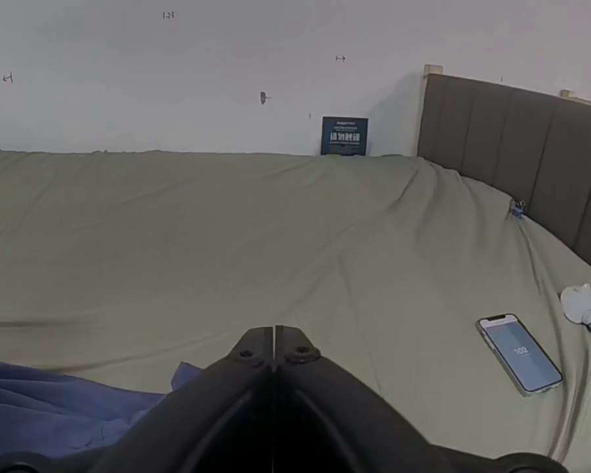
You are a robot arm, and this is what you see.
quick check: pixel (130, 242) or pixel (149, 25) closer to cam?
pixel (130, 242)
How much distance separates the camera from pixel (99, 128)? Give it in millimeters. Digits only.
1183
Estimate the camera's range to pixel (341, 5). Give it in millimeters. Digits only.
1127
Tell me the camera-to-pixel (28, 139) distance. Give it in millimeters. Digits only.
1146
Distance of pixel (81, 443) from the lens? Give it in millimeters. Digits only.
274
